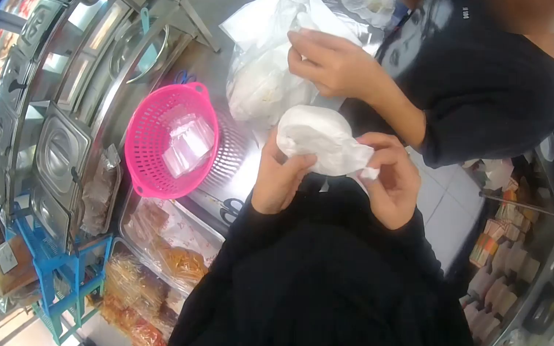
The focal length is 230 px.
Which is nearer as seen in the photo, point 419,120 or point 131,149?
point 419,120

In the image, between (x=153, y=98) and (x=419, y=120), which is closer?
(x=419, y=120)

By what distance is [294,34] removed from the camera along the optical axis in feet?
0.719

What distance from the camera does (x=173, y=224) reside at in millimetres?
524

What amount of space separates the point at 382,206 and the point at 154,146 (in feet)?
1.624

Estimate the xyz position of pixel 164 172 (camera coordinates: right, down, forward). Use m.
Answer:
(-0.267, -0.004, 0.487)

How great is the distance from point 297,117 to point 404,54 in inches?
11.25

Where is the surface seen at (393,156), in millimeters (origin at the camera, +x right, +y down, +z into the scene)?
(113, -18, 200)

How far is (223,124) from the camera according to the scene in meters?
0.529

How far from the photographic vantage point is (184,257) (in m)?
0.506

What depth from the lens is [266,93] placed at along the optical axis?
382 millimetres

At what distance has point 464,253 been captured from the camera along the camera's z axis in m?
1.179

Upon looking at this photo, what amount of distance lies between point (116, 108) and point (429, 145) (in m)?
0.776

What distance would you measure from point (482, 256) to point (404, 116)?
5.639ft

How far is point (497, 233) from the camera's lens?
1008mm

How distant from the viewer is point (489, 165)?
3.414 ft

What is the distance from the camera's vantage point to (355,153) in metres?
0.235

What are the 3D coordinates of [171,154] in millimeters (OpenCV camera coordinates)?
(-253, -47, 498)

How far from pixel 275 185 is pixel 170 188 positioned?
11.41 inches

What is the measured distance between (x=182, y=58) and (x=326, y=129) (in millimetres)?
526
